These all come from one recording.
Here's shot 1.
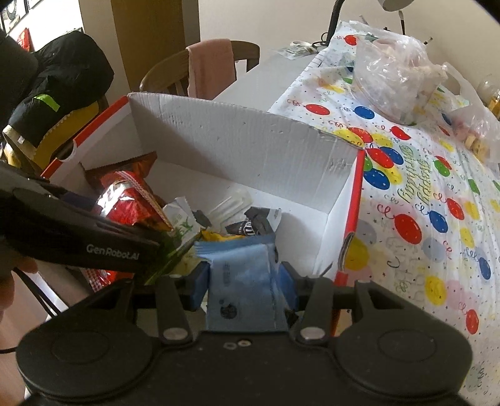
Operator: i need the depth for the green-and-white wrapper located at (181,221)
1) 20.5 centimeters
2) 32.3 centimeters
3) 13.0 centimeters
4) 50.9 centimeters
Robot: 1
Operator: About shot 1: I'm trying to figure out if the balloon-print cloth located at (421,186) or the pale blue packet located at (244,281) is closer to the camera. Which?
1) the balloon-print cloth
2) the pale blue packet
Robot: 2
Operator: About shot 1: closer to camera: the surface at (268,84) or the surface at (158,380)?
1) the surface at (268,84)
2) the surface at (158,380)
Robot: 2
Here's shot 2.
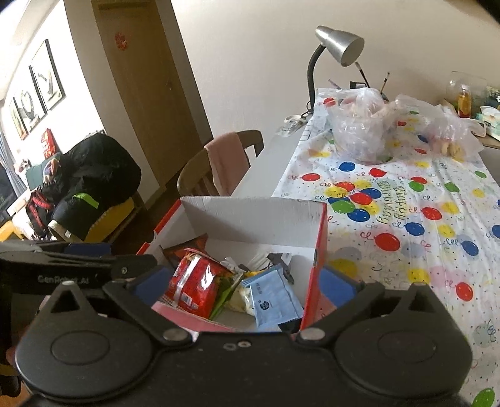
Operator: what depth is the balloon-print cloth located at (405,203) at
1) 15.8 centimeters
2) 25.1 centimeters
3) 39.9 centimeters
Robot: 3
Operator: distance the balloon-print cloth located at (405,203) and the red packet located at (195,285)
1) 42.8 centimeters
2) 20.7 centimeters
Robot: 1
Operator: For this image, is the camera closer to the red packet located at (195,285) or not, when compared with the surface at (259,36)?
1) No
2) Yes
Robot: 2
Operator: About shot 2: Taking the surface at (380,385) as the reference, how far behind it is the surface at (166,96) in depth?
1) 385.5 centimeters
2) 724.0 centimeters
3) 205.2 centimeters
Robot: 3
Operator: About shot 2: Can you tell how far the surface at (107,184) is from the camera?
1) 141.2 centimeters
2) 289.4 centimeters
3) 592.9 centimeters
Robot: 1
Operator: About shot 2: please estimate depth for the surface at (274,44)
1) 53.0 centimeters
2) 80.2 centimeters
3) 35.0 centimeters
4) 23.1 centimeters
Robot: 2
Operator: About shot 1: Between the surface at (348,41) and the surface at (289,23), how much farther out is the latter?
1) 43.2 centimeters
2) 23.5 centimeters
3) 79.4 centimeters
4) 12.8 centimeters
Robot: 4
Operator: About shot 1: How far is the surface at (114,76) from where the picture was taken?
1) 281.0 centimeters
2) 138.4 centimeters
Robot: 2
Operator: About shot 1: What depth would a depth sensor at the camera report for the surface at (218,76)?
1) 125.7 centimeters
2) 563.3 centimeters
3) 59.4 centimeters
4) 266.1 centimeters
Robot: 3
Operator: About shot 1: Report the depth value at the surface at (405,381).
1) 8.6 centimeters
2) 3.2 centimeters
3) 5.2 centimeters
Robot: 2
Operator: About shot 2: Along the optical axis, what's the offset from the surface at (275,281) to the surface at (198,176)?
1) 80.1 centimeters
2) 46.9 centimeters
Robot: 2
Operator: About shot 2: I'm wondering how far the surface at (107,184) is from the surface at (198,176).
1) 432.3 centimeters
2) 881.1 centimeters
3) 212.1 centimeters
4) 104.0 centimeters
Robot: 4
